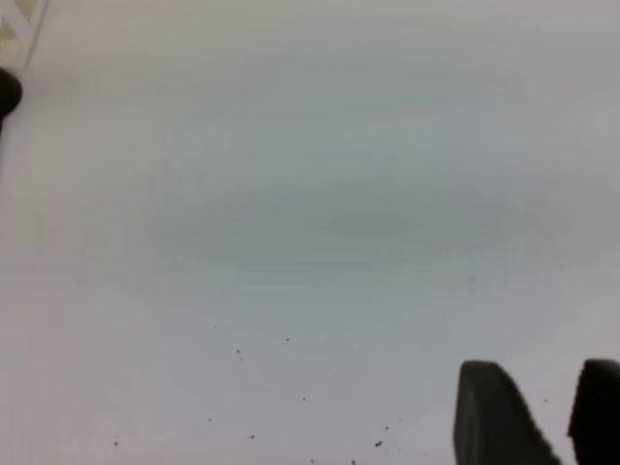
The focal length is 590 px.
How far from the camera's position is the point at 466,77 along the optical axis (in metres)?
0.419

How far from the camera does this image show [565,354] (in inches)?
13.47

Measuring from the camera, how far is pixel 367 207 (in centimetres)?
38.0

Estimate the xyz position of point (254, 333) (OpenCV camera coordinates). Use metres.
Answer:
(-0.027, 0.050, 0.348)

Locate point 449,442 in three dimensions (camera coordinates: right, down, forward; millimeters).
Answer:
(82, 105, 323)

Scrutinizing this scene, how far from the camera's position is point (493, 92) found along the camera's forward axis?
0.413 meters

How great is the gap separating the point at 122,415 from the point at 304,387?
10.3 cm

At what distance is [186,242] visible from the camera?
0.373m

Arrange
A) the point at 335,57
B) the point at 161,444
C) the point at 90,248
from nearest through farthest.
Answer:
the point at 161,444 < the point at 90,248 < the point at 335,57

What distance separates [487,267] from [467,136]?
95 mm

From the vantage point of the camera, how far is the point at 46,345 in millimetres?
348

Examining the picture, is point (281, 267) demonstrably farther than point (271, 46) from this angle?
No

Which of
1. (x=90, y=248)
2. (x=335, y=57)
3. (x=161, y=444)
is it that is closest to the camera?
(x=161, y=444)

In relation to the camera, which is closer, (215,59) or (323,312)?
(323,312)

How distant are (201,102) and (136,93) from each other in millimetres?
48

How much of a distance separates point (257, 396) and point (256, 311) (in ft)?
0.165

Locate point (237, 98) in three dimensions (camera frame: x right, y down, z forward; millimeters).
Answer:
(-43, -107, 416)

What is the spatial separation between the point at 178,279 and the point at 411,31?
0.248m

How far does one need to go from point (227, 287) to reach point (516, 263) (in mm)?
179

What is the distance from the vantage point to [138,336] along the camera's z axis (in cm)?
34.9

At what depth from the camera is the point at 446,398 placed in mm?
332

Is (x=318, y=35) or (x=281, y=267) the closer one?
(x=281, y=267)

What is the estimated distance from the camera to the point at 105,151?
40.2cm
